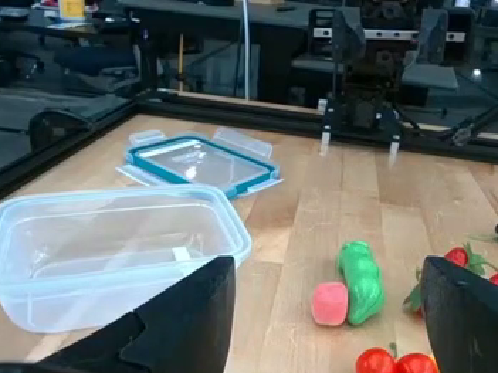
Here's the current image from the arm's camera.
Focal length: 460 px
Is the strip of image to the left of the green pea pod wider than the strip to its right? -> Yes
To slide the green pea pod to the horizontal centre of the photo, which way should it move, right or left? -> Left
